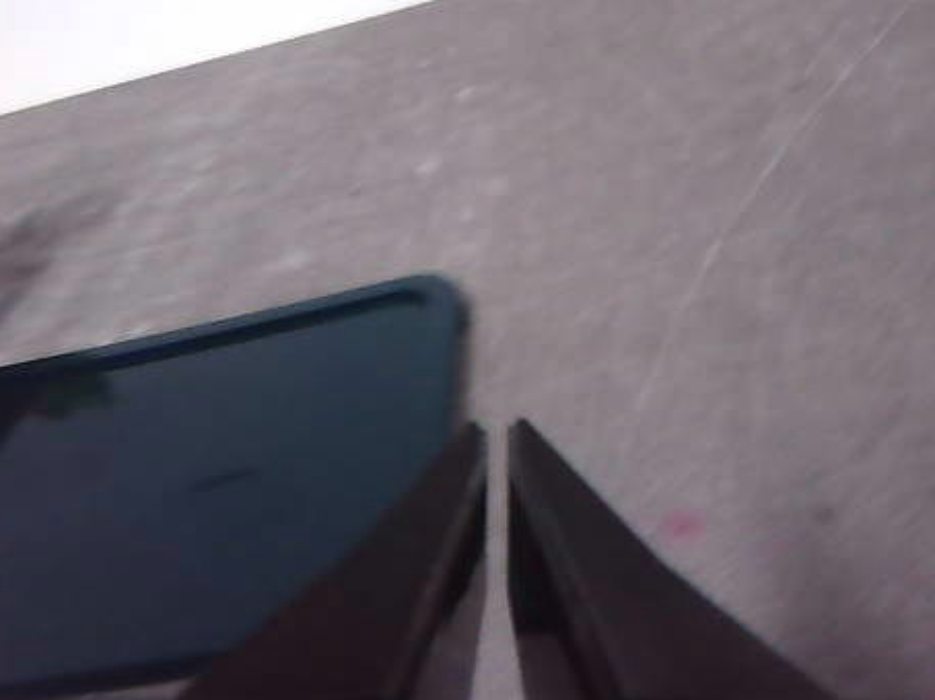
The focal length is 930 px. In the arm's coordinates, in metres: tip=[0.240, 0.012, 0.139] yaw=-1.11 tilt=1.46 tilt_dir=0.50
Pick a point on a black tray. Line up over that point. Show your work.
Black tray: at (128, 497)
Spot straight below the gripper: below the image
Error right in the image ~ -0.170 m
Error up in the image ~ 0.148 m
Image right, in the arm's axes = (cos(yaw), sin(yaw)) = (cos(-1.11), sin(-1.11)) = (0.445, -0.896)
Image up, in the arm's axes = (-sin(yaw), cos(yaw)) = (0.896, 0.445)
Move = error right * image right + error up * image up = -0.170 * (0.445, -0.896) + 0.148 * (0.896, 0.445) = (0.057, 0.218) m
Target = tip + move = (0.240, 0.012) + (0.057, 0.218) = (0.297, 0.230) m
Length of the move = sqrt(0.057**2 + 0.218**2) = 0.225 m
Already lined up (within 0.02 m)? 0.225 >= 0.02, so no
